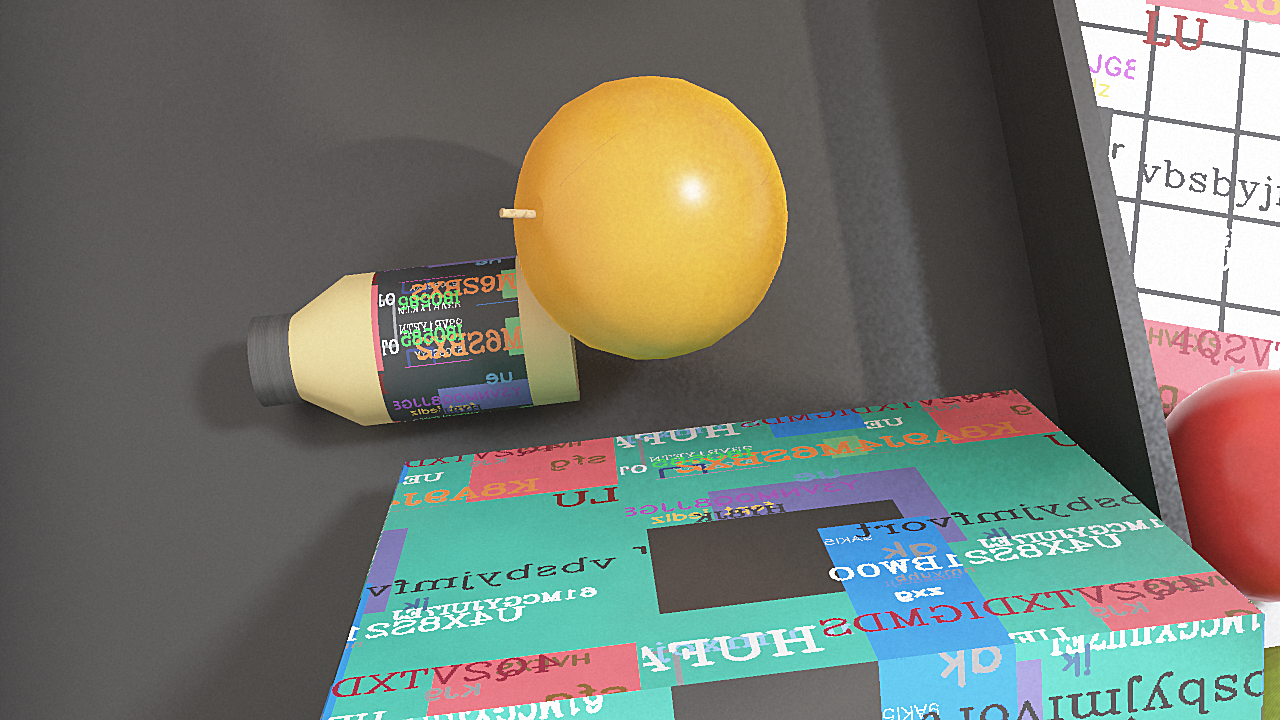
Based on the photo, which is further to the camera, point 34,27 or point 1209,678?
point 34,27

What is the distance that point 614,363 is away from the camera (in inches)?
18.77

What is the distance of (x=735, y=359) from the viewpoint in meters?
0.477

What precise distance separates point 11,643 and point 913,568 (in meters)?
0.308

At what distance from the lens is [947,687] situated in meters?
0.286

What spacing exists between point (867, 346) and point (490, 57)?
17.4 centimetres

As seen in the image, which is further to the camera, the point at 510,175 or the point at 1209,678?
the point at 510,175

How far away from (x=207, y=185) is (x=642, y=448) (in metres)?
0.193

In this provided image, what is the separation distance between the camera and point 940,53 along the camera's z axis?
0.503 metres

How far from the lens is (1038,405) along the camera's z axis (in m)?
0.473

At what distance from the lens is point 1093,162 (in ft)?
1.367

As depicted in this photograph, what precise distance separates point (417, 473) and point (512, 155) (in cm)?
13.2

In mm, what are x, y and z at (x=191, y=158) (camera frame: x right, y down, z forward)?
(-163, -73, 495)

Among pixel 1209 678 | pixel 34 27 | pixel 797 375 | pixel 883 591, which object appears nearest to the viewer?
pixel 1209 678

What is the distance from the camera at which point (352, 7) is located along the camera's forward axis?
0.509m

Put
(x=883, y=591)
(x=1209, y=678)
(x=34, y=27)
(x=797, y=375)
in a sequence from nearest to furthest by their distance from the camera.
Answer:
1. (x=1209, y=678)
2. (x=883, y=591)
3. (x=797, y=375)
4. (x=34, y=27)

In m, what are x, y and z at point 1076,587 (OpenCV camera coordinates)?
(0.098, 0.051, 0.306)

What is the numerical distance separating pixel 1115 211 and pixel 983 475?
9.9 centimetres

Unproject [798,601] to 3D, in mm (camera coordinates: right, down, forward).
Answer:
(36, 55, 314)

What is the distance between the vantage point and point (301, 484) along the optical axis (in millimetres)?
467

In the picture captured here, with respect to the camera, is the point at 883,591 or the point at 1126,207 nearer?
the point at 883,591

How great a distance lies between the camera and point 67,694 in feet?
1.481

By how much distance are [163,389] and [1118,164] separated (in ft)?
1.148
